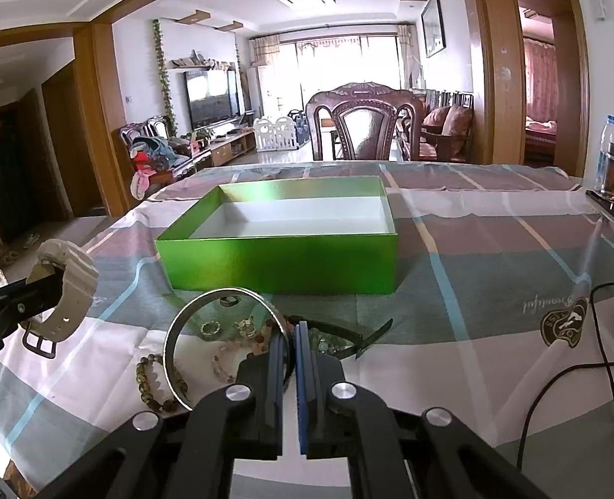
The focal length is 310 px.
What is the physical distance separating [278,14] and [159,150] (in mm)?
3498

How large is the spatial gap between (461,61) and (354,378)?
3.378 meters

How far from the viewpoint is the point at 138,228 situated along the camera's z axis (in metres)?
0.548

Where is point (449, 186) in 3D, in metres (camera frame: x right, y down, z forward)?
(0.313, -0.138, 0.611)

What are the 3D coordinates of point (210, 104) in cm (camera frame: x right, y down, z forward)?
(-153.4, -235.5, 438.5)

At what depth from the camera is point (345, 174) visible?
732mm

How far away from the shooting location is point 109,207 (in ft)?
9.884

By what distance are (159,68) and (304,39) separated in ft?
10.036

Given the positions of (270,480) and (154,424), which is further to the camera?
(270,480)

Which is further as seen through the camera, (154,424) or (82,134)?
(82,134)

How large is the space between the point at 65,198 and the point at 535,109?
23.797 feet

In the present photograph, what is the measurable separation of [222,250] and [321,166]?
22.00 inches

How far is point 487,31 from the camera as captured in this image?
1.486m

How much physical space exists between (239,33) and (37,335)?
6.450 m

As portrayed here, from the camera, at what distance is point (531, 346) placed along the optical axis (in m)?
0.228

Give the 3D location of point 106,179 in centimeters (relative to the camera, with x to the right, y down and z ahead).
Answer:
(-224.0, -79.9, 283.5)

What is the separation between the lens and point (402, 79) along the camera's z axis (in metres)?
5.020

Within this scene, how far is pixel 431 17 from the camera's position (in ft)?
10.049

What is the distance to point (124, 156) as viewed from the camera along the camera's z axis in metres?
2.858

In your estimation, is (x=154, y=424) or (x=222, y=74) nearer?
(x=154, y=424)

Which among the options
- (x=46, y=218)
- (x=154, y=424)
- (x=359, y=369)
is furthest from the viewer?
(x=46, y=218)

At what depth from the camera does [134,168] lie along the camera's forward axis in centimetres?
295.6

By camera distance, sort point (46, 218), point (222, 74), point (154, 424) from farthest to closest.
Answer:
point (222, 74) > point (46, 218) > point (154, 424)
